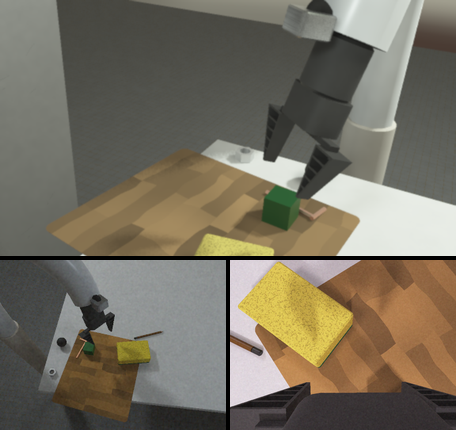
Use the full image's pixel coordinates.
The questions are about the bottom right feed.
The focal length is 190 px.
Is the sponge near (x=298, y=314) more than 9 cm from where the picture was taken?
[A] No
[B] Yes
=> B
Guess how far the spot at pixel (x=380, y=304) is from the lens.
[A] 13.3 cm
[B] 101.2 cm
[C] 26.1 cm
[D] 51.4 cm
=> C
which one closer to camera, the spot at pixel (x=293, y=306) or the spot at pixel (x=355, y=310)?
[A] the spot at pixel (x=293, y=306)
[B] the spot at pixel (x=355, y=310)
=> A
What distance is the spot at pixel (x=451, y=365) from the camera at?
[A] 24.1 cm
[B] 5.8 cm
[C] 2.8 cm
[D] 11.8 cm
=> A
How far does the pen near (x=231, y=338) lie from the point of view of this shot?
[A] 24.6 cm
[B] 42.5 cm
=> A
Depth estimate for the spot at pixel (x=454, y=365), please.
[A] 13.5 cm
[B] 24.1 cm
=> B
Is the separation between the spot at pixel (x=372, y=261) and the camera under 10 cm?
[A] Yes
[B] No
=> B
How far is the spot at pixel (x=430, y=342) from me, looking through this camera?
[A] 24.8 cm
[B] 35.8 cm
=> A
